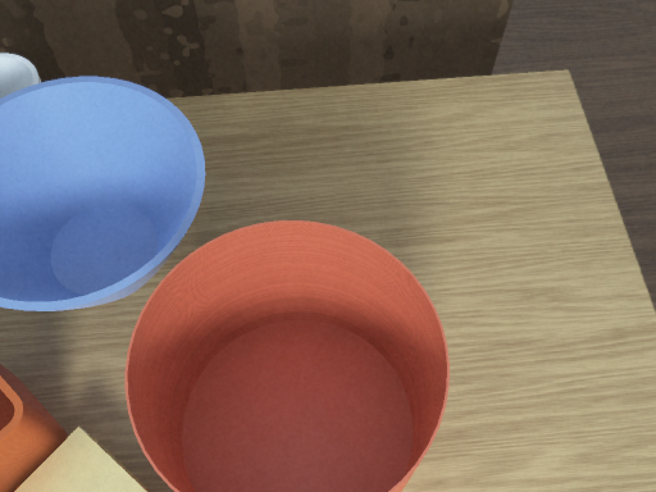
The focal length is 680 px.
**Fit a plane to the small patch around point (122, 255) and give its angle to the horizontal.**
~0 deg

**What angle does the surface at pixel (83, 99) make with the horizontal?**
~66 deg

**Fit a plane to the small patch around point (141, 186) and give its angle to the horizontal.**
~62 deg

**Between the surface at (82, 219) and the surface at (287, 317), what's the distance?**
~16.1 cm

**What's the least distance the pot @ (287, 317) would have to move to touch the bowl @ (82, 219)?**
~2.7 cm

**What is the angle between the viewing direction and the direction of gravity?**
~29 deg

